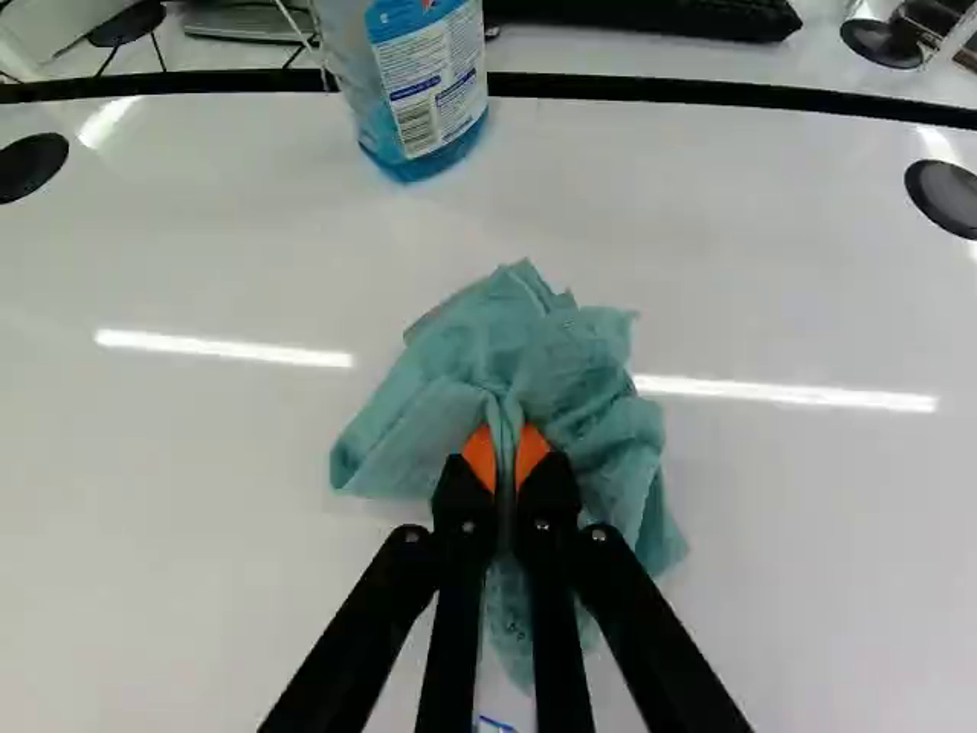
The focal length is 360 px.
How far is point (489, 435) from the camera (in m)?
0.137
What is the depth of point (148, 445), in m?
0.219
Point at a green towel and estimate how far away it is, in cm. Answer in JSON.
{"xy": [507, 351], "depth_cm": 15.2}
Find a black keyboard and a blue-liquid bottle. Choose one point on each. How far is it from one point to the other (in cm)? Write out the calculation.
Black keyboard: at (751, 22), depth ≈ 33.8 cm
Blue-liquid bottle: at (405, 60), depth ≈ 22.1 cm
Offset in the image plane ≈ 33.7 cm
Depth offset = 33.8 − 22.1 = 11.7 cm
Straight-line distance = √(offset in the image plane² + depth offset²) = √(33.7² + 11.7²) = 35.7 cm
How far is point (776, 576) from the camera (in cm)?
19.4
